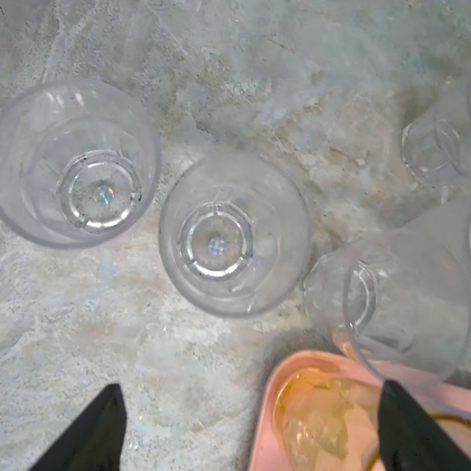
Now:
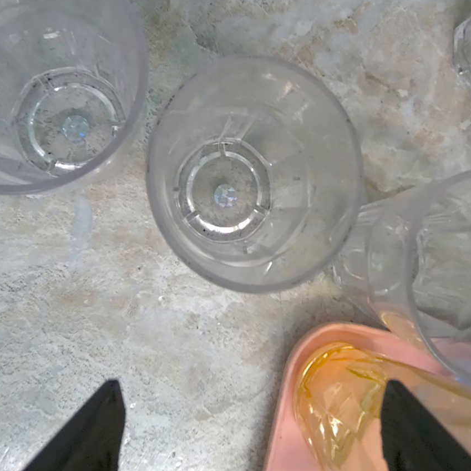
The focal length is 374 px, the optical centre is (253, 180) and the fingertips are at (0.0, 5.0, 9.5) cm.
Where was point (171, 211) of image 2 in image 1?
[174, 258]
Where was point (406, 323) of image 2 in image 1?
[359, 350]
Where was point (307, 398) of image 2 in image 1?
[283, 413]
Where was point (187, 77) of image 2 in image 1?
[189, 156]
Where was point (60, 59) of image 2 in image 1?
[94, 145]
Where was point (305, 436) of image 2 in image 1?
[282, 446]
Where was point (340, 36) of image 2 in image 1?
[309, 118]
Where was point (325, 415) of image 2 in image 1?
[299, 427]
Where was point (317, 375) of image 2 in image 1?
[291, 393]
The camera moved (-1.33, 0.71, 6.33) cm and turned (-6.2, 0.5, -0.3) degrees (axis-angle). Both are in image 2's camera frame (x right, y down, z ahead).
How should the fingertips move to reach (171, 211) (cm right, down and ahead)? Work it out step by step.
In image 1: (174, 258)
Lens distortion: small
Without the rotation = (174, 258) rotated by (6.2, -0.5, 0.3) degrees = (172, 216)
Disparity in y = 216 - 211 = 5 px, too small to triangulate
Depth by eye: about 14.0 cm
Right of the camera = (x - centre x) * depth / focal length = (171 - 253) * 14.0 / 374 = -3.1 cm
Down from the camera = (y - centre y) * depth / focal length = (211 - 180) * 14.0 / 374 = 1.2 cm
From the fingertips = (right, down, depth) - fingertips = (-3.1, 1.2, 14.0) - (0.0, 5.0, 9.5) = (-3.1, -3.8, 4.5) cm
Would closing now pinch that exact spot? no
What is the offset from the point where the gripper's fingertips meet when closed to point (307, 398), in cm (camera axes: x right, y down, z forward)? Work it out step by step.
In image 1: (283, 413)
Lens distortion: small, but non-square pixels can throw off triangulation
Depth by eye: about 21.0 cm
Right of the camera: about 3.0 cm
Down from the camera: about 11.4 cm
From the fingertips = (right, down, depth) - fingertips = (3.0, 11.4, 21.0) - (0.0, 5.0, 9.5) = (3.0, 6.4, 11.5) cm
Would closing now pinch that exact spot? no
